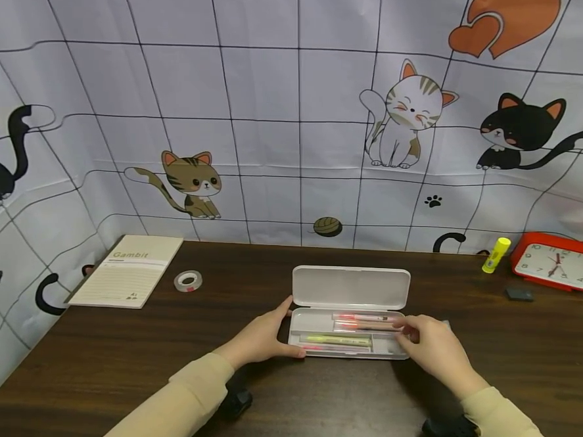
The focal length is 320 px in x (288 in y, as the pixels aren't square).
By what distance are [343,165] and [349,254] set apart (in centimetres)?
24.1

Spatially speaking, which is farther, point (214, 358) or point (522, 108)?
point (522, 108)

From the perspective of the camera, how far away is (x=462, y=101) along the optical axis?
502mm

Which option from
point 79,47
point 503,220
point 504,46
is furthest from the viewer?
point 503,220

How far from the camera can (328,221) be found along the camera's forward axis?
675 mm

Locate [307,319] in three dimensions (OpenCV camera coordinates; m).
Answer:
(0.029, 0.196, 0.551)

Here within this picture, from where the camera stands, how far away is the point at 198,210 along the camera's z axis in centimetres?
69.3

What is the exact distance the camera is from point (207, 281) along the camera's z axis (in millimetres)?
648

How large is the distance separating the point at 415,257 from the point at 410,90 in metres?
0.396

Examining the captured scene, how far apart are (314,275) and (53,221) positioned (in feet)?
1.544

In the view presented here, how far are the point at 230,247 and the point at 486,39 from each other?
2.035 ft

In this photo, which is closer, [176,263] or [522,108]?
[522,108]

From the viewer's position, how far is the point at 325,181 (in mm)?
624

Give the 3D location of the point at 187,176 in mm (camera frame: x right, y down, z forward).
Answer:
(-203, -92, 643)

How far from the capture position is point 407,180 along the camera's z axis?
0.590 metres

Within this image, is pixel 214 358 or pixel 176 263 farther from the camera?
pixel 176 263

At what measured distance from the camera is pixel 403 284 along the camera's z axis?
531mm

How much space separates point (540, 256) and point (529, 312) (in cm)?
12.9

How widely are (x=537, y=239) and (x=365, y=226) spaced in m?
0.333

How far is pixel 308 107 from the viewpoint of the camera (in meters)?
0.535

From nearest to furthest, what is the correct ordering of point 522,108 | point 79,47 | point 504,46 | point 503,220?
point 504,46, point 522,108, point 79,47, point 503,220

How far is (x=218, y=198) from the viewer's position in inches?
26.36

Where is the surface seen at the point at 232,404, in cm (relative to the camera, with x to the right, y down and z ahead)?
(-7.7, 27.1, 42.1)
